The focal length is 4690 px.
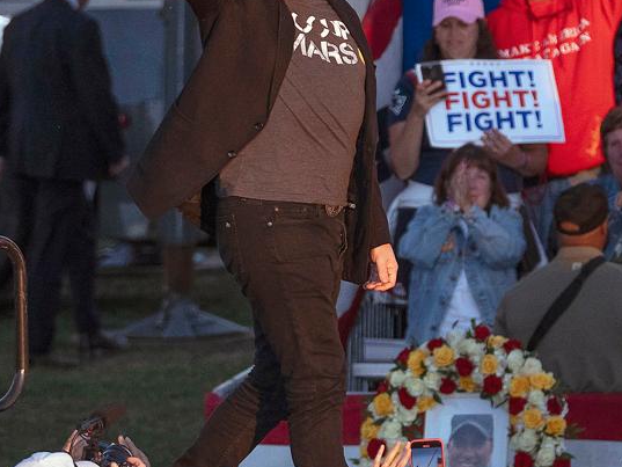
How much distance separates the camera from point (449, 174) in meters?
20.4

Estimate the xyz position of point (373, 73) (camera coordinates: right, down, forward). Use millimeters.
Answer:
(182, -464, 13618)

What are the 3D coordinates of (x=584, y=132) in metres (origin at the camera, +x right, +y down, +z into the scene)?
(1.26, -0.46, 21.62)

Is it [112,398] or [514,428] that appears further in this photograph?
[112,398]

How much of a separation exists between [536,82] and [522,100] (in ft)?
0.33

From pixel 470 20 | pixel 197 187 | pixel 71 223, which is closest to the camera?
pixel 197 187

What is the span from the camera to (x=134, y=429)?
23565mm

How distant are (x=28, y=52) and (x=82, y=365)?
1849 mm

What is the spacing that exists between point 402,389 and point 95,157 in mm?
9455

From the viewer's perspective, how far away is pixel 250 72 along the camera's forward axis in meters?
13.0

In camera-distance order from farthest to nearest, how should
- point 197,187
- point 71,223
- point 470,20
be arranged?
1. point 71,223
2. point 470,20
3. point 197,187

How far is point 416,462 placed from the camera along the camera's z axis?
42.1 feet

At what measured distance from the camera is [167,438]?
76.2 feet

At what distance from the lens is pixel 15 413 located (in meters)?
24.9

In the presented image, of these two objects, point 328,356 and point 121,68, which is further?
point 121,68

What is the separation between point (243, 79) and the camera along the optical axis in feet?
42.6

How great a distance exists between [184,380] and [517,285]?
24.2 feet

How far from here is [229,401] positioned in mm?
13851

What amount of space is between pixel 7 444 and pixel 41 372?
9.92 feet

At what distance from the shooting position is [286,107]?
43.5ft

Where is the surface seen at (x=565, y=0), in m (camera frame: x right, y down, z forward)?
(1.19, -1.09, 21.86)

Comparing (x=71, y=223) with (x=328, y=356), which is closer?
(x=328, y=356)

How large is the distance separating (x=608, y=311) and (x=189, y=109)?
6124 mm
